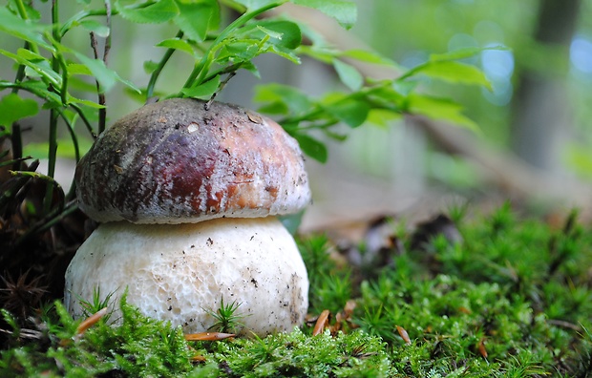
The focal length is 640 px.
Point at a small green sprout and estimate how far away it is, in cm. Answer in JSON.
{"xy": [226, 317], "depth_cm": 19.7}
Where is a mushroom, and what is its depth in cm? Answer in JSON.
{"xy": [194, 217], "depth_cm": 19.6}
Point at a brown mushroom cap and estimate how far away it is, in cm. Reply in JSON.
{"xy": [192, 165], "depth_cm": 19.5}
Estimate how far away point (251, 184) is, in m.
0.20
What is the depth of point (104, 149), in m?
0.20
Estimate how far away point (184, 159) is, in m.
0.20
